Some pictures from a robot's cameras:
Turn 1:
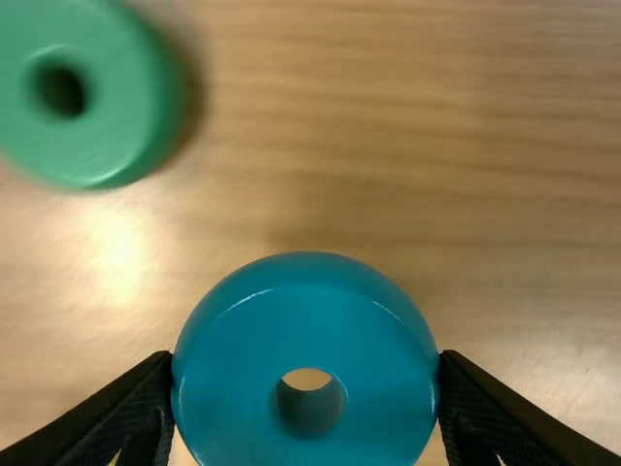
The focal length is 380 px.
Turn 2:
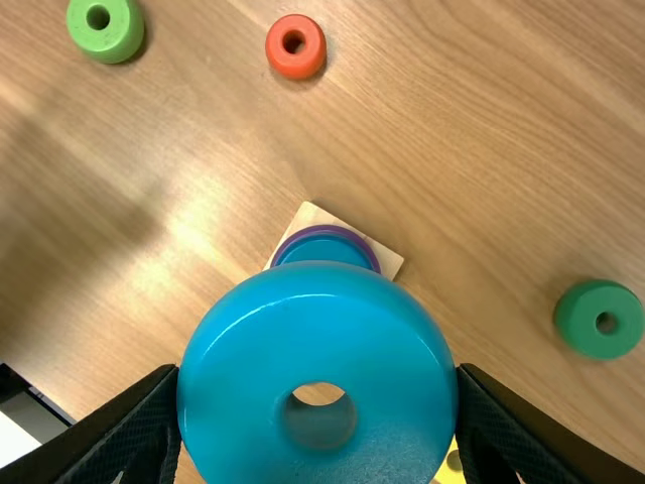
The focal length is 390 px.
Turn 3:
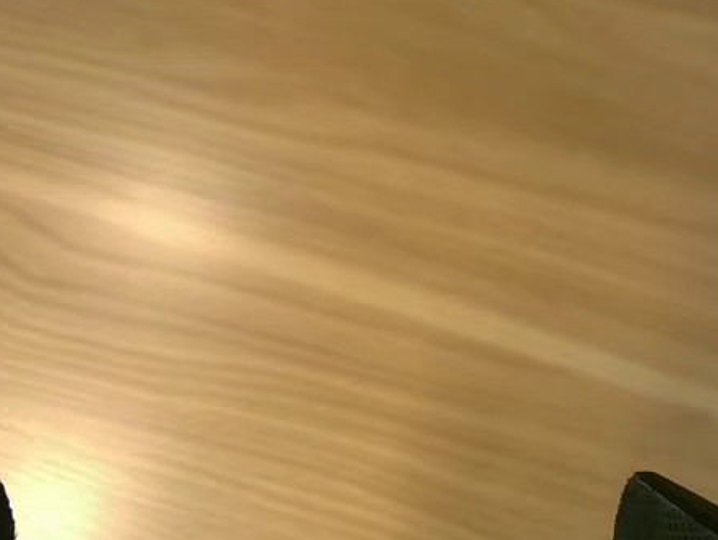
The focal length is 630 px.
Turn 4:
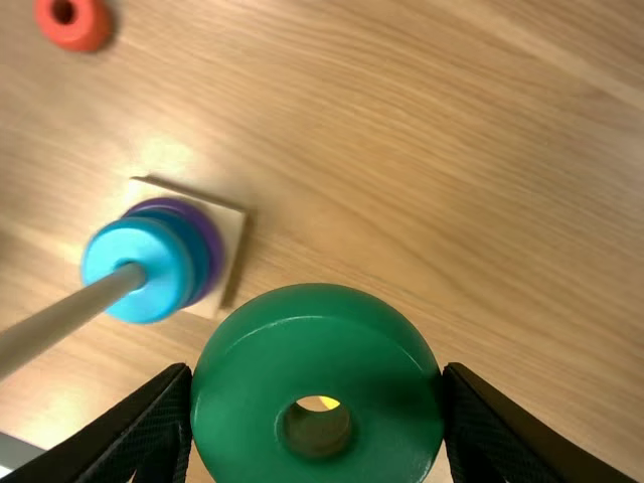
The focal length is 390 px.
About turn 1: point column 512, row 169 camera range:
0.128m.
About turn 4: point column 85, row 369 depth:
0.322m.
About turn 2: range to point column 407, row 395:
0.085m.
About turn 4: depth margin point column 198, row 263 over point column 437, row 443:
0.157m.
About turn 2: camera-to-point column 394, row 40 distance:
0.290m.
